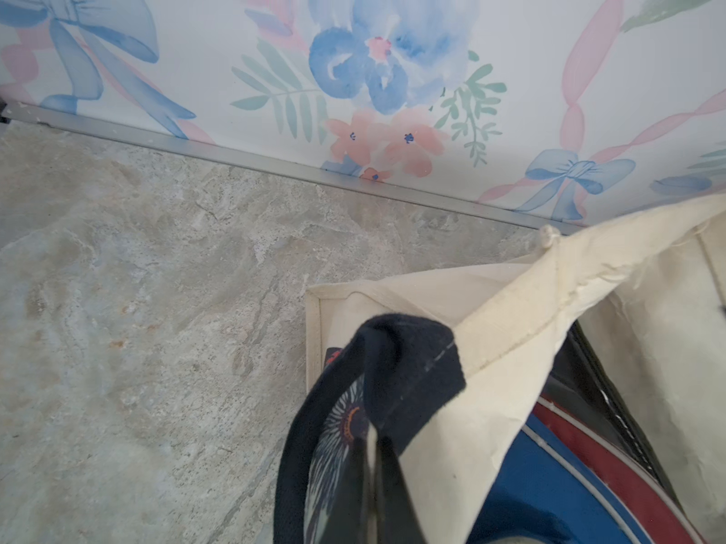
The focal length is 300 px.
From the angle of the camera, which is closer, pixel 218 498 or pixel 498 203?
pixel 218 498

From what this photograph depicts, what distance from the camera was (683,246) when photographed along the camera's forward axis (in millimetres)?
167

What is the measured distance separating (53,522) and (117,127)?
33.9 cm

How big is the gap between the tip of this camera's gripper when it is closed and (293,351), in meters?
0.21

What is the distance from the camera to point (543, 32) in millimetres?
268

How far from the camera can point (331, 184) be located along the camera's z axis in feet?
1.25

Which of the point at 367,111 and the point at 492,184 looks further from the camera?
the point at 492,184

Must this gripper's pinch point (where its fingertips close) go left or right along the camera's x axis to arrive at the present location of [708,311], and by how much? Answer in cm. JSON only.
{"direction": "right", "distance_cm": 19.0}

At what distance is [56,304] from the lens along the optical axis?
25.7 cm

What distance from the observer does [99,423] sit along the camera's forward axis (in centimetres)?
23.3

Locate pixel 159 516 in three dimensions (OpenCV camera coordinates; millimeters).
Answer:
(-146, 165, 220)

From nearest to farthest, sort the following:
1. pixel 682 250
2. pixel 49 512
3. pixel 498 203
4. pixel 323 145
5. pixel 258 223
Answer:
pixel 682 250 < pixel 49 512 < pixel 258 223 < pixel 323 145 < pixel 498 203

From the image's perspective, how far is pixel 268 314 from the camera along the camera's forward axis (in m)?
0.30

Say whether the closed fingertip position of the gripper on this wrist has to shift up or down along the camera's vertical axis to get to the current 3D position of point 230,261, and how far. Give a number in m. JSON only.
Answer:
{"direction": "up", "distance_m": 0.062}

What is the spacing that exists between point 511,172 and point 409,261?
0.19 metres

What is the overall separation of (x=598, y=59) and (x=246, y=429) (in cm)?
44.8

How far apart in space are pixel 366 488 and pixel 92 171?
0.38 m

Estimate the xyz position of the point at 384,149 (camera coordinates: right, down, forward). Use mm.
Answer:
(27, -141, 378)

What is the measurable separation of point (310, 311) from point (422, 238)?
16.8 cm

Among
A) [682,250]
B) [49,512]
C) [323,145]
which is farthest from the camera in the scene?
[323,145]

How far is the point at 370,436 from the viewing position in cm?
8.7

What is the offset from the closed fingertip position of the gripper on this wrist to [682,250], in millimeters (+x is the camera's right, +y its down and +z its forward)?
(179, -63, 73)

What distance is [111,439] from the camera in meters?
0.23

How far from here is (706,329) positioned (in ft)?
0.54

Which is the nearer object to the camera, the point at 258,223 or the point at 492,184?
the point at 258,223

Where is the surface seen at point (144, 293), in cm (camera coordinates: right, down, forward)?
(-19.3, 1.8, 27.7)

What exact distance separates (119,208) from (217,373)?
0.18 m
